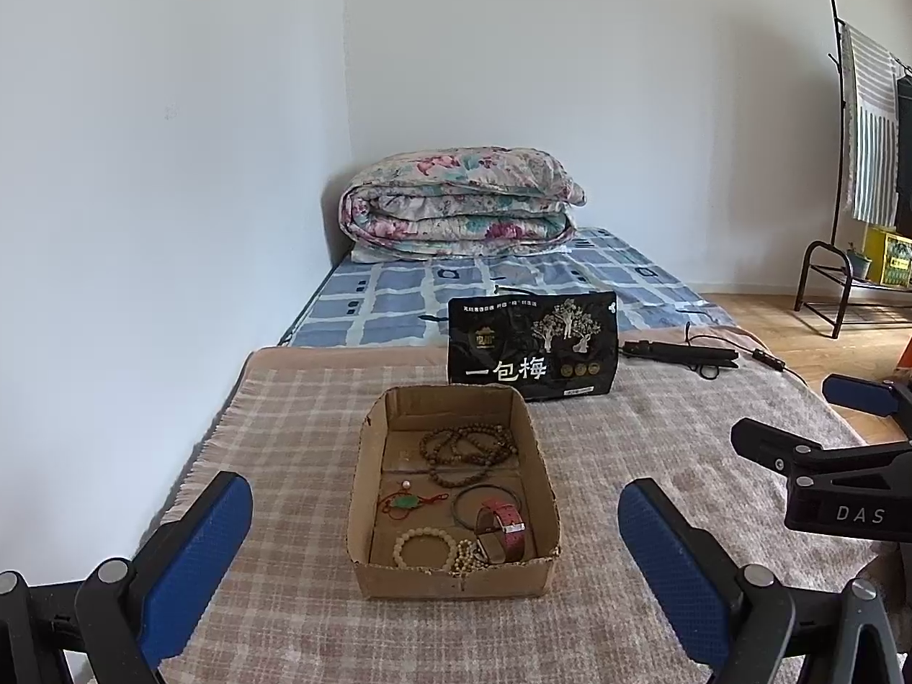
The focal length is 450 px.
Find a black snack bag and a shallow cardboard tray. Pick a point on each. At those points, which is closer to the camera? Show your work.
Black snack bag: at (532, 346), depth: about 58.7 cm
Shallow cardboard tray: at (452, 577), depth: about 30.8 cm
Depths: 30.8 < 58.7
Answer: shallow cardboard tray
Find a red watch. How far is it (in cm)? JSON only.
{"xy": [504, 530], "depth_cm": 33.9}
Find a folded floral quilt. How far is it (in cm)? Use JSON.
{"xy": [458, 204], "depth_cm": 127.9}
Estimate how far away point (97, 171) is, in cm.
32.8
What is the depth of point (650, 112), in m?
1.532
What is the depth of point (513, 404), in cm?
53.0
